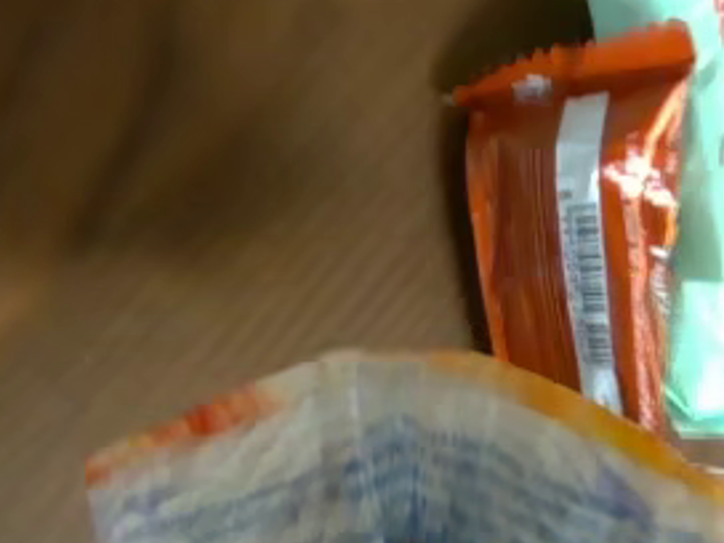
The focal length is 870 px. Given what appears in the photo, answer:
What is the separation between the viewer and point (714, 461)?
21.1cm

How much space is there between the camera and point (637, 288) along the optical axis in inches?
6.21

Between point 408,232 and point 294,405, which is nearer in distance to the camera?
point 294,405

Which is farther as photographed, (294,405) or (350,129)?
(350,129)

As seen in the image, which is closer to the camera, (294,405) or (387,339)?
(294,405)

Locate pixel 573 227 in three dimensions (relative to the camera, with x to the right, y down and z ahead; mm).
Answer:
(40, -8, 160)

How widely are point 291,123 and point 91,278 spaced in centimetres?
5.3

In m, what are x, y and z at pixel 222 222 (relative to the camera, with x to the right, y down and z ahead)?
(-0.030, -0.010, 0.188)

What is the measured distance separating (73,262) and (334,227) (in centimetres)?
5.5

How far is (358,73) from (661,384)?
0.093 m

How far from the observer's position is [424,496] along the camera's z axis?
71mm

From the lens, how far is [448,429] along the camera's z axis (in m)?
0.071

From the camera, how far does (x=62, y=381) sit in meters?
0.182

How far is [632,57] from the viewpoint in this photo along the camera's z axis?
0.503 ft

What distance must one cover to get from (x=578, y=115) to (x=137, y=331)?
0.328 ft

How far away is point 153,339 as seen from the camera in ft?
0.609

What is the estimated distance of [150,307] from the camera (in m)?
0.185

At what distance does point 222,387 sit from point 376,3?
3.57 inches

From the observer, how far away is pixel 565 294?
0.539 feet

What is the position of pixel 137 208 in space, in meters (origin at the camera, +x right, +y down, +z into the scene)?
(-0.047, -0.013, 0.185)
